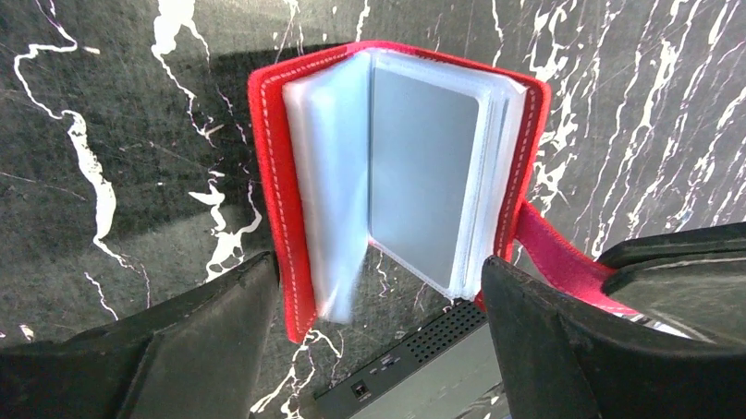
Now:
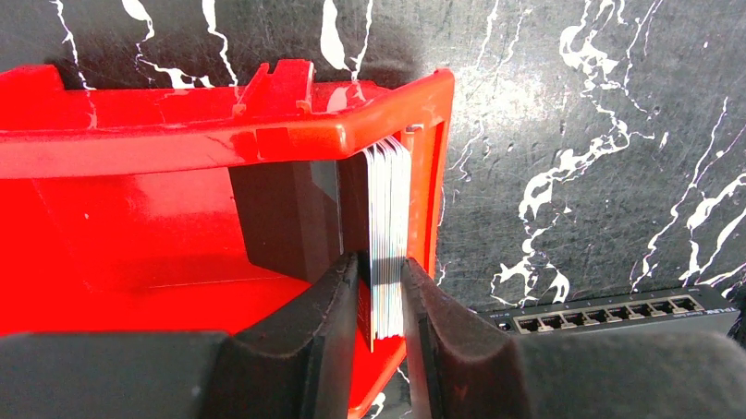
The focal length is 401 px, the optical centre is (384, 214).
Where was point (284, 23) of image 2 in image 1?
out of view
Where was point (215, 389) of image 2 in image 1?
on the gripper
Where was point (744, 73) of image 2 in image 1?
[87, 247]
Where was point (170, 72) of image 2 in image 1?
out of view
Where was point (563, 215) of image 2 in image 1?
out of view
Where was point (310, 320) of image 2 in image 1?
on the gripper
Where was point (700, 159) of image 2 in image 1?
hidden
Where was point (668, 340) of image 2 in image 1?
on the gripper
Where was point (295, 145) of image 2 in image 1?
out of view
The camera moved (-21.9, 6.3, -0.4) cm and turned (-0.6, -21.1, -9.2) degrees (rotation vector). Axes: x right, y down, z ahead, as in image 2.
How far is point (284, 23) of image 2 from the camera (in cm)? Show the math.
Same point in image 1: out of view, so can't triangulate
Depth ≈ 14.8 cm
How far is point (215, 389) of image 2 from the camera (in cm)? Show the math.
Same point in image 1: it moves with the camera, so can't triangulate
Depth ≈ 3.2 cm
